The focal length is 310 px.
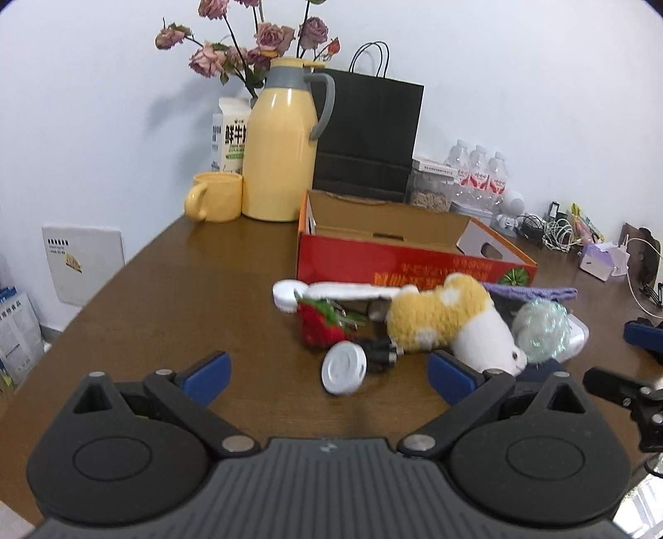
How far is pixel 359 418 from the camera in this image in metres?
0.212

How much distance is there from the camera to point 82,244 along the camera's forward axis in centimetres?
81.4

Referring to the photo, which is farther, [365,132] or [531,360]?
[365,132]

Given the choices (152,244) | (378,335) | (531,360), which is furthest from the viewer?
(152,244)

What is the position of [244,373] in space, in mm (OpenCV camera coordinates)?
(-69, 78, 235)

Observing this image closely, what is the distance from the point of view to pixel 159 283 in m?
0.331

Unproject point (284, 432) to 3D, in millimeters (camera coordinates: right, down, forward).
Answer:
(-31, 107, 193)

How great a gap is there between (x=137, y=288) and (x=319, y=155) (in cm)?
48.7

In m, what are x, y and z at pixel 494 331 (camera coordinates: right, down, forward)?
(0.140, 0.046, 0.235)

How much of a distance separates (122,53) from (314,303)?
0.953 m

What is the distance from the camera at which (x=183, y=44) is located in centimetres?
58.8

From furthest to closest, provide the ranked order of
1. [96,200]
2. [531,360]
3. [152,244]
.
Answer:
[96,200] → [152,244] → [531,360]

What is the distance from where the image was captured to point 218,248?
0.436 m

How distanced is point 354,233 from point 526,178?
64.5 centimetres

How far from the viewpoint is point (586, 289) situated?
51.9 centimetres

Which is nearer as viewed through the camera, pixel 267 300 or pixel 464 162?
pixel 267 300

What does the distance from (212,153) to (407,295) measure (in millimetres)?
544

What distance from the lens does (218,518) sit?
37 mm

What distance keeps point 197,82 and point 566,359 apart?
946 millimetres

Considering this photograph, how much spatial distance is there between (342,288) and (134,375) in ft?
0.673

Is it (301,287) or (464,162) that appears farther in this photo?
(464,162)

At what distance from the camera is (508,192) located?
0.777m

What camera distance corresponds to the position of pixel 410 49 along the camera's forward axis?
0.629 m
